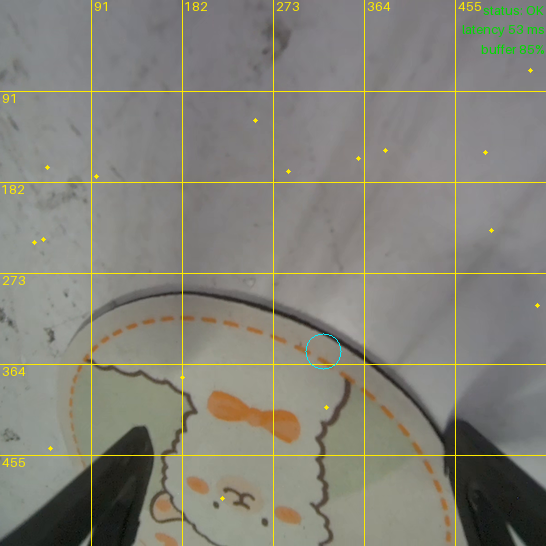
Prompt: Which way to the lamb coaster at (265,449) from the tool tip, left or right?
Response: I'd say left.

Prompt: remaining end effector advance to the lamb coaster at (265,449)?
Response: That'd be 11 mm.

